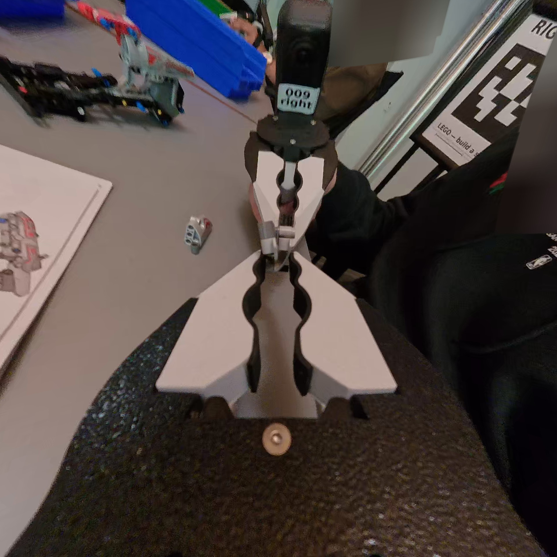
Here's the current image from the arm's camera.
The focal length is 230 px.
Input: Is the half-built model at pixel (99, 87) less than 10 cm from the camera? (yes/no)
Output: No
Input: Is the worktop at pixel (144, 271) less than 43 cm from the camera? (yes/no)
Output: Yes
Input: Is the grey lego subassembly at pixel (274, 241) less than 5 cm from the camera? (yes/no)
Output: No
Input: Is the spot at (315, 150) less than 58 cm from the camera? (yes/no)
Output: Yes
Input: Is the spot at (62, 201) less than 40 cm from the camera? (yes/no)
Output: Yes
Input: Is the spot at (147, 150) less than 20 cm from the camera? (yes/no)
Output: No
